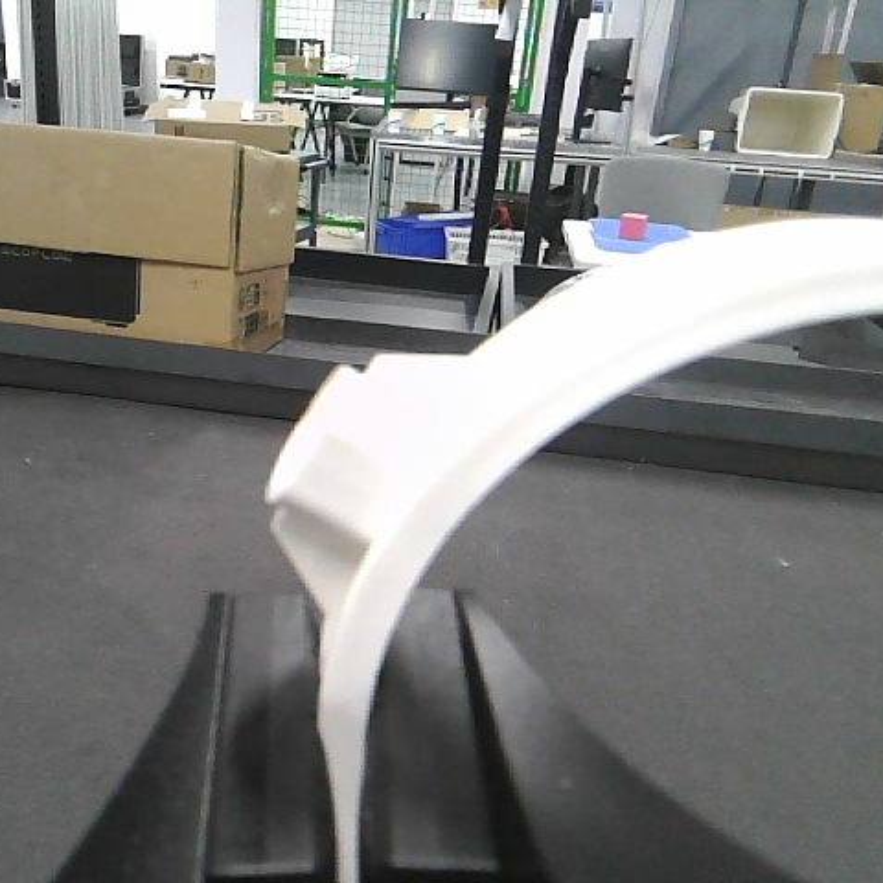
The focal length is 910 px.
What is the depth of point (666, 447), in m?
0.94
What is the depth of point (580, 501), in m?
0.86
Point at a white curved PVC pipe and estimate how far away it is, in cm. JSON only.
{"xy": [403, 442], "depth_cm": 9.0}
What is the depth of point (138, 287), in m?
1.00
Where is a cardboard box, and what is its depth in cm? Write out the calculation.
Position in the image: (39, 225)
Edge pixels: (52, 326), (72, 130)
Size in the image = √((72 − 52)² + (326 − 130)²) = 197 px
True size ≈ 21.6 cm
Depth = focal length × true size ÷ size in the image = 910 × 21.6 ÷ 197 = 99.8 cm
